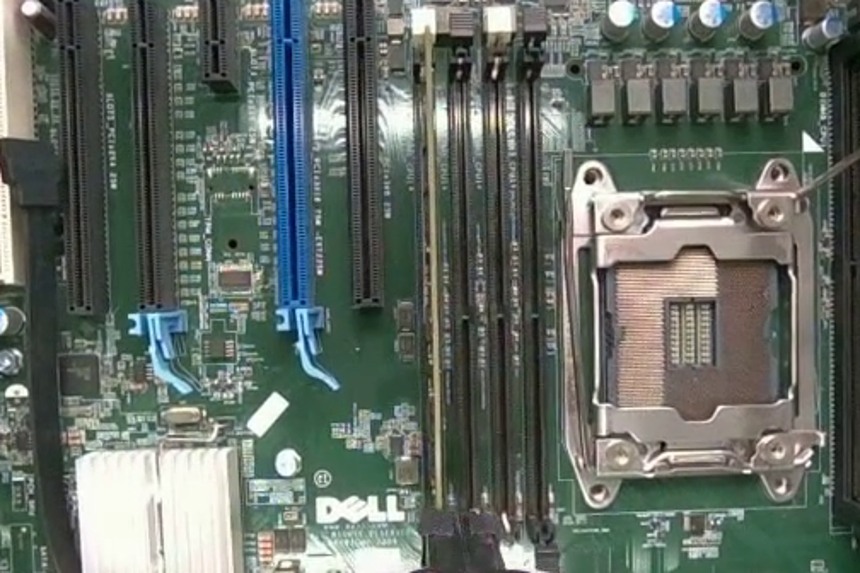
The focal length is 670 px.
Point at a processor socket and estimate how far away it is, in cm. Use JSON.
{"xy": [688, 319], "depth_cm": 19.9}
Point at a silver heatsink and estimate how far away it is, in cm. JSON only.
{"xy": [161, 526], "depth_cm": 19.3}
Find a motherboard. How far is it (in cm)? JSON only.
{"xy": [468, 273], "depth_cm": 19.8}
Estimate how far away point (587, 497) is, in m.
0.20
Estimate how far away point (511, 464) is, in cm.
19.8
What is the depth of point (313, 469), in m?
0.20
